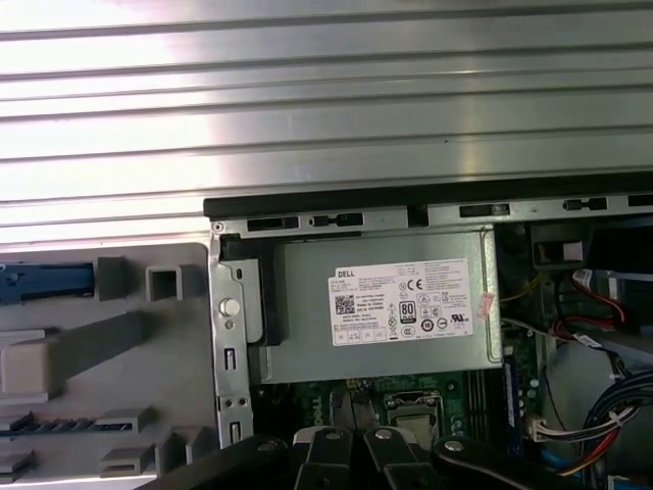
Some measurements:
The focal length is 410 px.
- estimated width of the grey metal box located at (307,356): 0.076 meters
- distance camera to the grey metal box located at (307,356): 0.219 meters
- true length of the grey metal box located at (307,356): 0.116 meters
